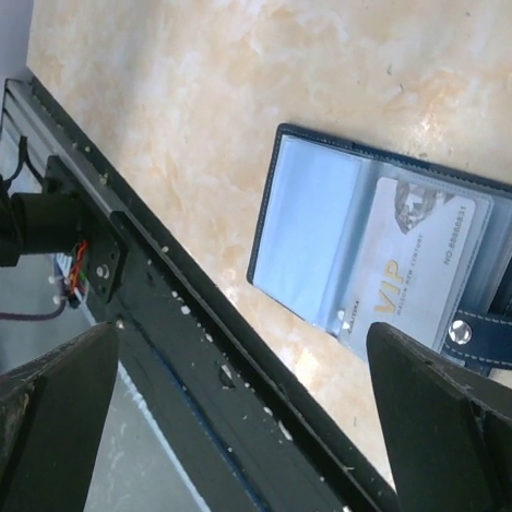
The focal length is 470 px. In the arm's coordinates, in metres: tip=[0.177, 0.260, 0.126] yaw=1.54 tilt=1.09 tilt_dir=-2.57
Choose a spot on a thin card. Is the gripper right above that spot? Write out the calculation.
Thin card: pixel (406, 268)
Spot straight below the gripper: (403, 303)
Gap right in the picture ≈ 0.001 m
Gap up in the picture ≈ 0.016 m
Picture right, in the arm's axes = (cos(yaw), sin(yaw)) = (cos(1.54), sin(1.54)) = (0.031, 1.000)
Picture up, in the arm's axes = (-sin(yaw), cos(yaw)) = (-1.000, 0.031)
Move = gap right * picture right + gap up * picture up = 0.001 * (0.031, 1.000) + 0.016 * (-1.000, 0.031) = (-0.016, 0.001) m
New position = tip + move = (0.177, 0.260) + (-0.016, 0.001) = (0.161, 0.261) m
Distance to move = sqrt((-0.016)^2 + 0.001^2) = 0.016 m
Lined up (within 0.02 m)? 0.016 < 0.02, so yes
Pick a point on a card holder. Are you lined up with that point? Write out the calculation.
Card holder: pixel (313, 202)
Spot straight below the gripper: (403, 303)
Gap right in the picture ≈ -0.059 m
Gap up in the picture ≈ 0.049 m
Picture right, in the arm's axes = (cos(yaw), sin(yaw)) = (cos(1.54), sin(1.54)) = (0.031, 1.000)
Picture up, in the arm's axes = (-sin(yaw), cos(yaw)) = (-1.000, 0.031)
Move = gap right * picture right + gap up * picture up = -0.059 * (0.031, 1.000) + 0.049 * (-1.000, 0.031) = (-0.051, -0.057) m
New position = tip + move = (0.177, 0.260) + (-0.051, -0.057) = (0.126, 0.203) m
Distance to move = sqrt((-0.051)^2 + (-0.057)^2) = 0.076 m
Lined up (within 0.02 m)? 0.076 >= 0.02, so no
